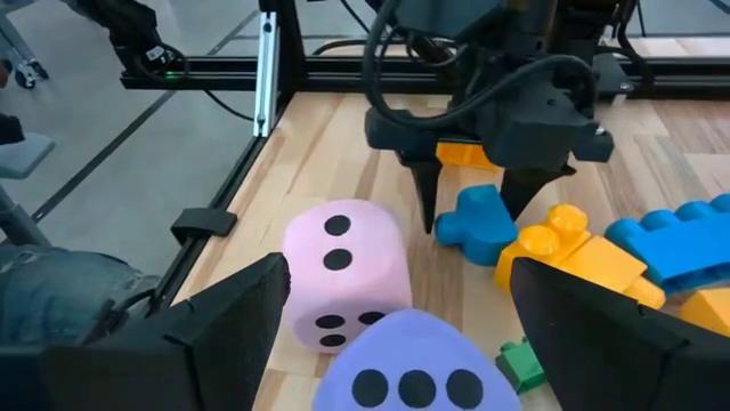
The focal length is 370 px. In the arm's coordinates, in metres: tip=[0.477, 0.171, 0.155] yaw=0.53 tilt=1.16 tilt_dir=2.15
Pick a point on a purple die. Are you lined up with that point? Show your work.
Purple die: pixel (412, 365)
Going straight down, the gripper lands at: (406, 385)
Gap right in the picture ≈ 0.004 m
Gap up in the picture ≈ 0.008 m
Picture right, in the arm's axes = (cos(yaw), sin(yaw)) = (cos(0.53), sin(0.53)) = (0.863, 0.506)
Picture up, in the arm's axes = (-sin(yaw), cos(yaw)) = (-0.506, 0.863)
Move = gap right · picture right + gap up · picture up = 0.004 · (0.863, 0.506) + 0.008 · (-0.506, 0.863) = (-0.001, 0.009) m
New position = tip + move = (0.477, 0.171) + (-0.001, 0.009) = (0.476, 0.180) m
Distance to move = √((-0.001)² + 0.009²) = 0.009 m
Lined up (within 0.02 m)? 0.009 < 0.02, so yes
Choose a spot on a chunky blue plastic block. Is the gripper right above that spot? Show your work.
Chunky blue plastic block: pixel (477, 228)
Going straight down, the gripper lands at: (406, 385)
Gap right in the picture ≈ 0.064 m
Gap up in the picture ≈ 0.131 m
Picture right, in the arm's axes = (cos(yaw), sin(yaw)) = (cos(0.53), sin(0.53)) = (0.863, 0.506)
Picture up, in the arm's axes = (-sin(yaw), cos(yaw)) = (-0.506, 0.863)
Move = gap right · picture right + gap up · picture up = 0.064 · (0.863, 0.506) + 0.131 · (-0.506, 0.863) = (-0.011, 0.145) m
New position = tip + move = (0.477, 0.171) + (-0.011, 0.145) = (0.466, 0.316) m
Distance to move = √((-0.011)² + 0.145²) = 0.145 m
Lined up (within 0.02 m)? 0.145 ≥ 0.02, so no
